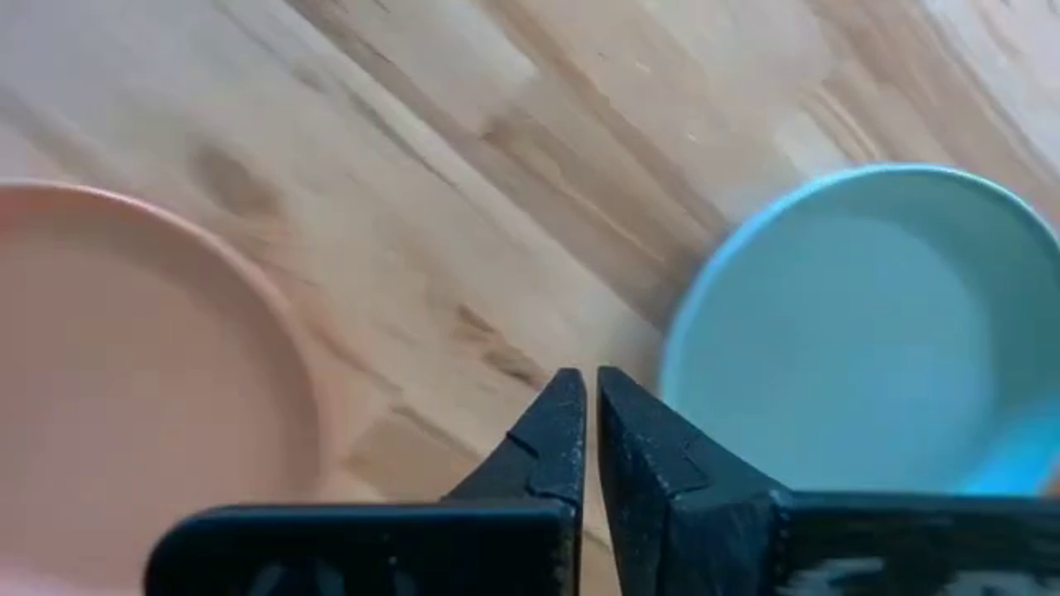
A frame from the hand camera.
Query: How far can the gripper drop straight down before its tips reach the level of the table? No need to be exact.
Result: 0.12m.
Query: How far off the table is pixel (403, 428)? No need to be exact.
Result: 0.00m.
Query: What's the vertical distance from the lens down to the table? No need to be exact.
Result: 0.22m.
